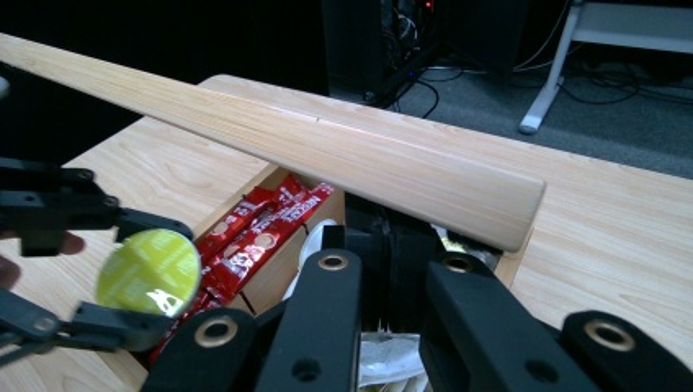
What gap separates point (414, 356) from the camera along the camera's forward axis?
206mm

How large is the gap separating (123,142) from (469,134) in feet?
1.68

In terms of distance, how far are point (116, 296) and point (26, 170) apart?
7.9cm

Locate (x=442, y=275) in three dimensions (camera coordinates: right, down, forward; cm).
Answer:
(1.9, 1.6, 7.0)

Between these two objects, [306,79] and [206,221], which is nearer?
[206,221]

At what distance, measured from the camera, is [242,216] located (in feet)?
0.94

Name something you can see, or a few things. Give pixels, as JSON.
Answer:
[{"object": "lid", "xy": [344, 154]}]

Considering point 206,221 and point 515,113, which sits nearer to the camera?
point 206,221

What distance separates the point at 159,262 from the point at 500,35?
5.459 ft

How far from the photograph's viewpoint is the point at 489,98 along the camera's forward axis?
5.490ft

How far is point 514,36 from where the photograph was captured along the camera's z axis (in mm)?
1423

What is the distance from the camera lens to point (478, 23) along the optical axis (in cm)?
160.4

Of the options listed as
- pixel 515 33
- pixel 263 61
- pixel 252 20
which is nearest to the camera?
pixel 252 20

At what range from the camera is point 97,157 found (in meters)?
0.52

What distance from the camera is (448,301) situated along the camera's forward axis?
0.209 feet

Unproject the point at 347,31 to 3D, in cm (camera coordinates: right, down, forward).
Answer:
(0.7, -72.7, 157.0)

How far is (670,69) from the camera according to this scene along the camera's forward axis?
164.7 cm

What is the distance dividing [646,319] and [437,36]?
1.91m
